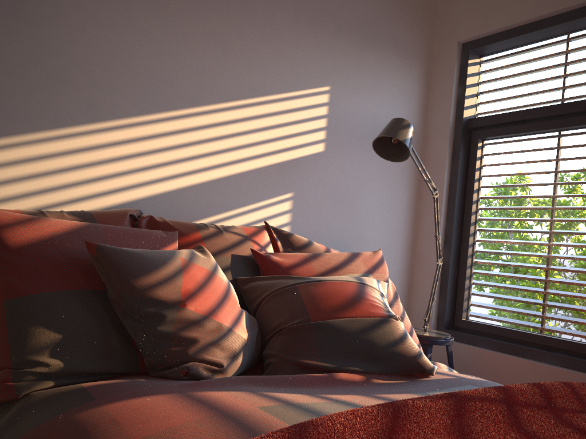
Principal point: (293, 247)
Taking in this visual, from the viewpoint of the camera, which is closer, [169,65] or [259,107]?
[169,65]

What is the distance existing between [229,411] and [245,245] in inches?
47.0

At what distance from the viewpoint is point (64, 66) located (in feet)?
6.83

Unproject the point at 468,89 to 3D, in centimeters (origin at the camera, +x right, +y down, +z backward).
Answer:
(114, -103, -330)

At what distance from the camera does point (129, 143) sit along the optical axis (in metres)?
2.26

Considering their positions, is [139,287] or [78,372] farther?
[139,287]

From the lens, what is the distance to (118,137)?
2231mm

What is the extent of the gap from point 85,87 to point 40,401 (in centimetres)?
139

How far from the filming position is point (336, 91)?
9.71ft

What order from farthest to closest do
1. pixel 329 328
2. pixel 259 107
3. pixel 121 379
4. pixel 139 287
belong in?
pixel 259 107
pixel 329 328
pixel 139 287
pixel 121 379

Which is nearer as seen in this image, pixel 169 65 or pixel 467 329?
pixel 169 65

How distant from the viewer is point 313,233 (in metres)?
2.92

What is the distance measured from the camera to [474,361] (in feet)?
10.00

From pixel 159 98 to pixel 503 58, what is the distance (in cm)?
221

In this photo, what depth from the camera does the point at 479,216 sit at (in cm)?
329

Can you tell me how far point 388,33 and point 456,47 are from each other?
1.58 ft

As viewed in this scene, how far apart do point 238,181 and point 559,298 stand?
1.90 metres

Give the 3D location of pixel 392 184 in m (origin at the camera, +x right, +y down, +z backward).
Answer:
(0.64, -0.41, -3.29)

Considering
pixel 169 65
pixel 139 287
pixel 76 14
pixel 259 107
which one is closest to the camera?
pixel 139 287

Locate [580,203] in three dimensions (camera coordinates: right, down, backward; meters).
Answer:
(1.58, -0.24, -2.79)

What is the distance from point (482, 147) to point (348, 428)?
2.83m

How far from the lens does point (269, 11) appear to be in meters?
2.65

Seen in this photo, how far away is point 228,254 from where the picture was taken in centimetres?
215
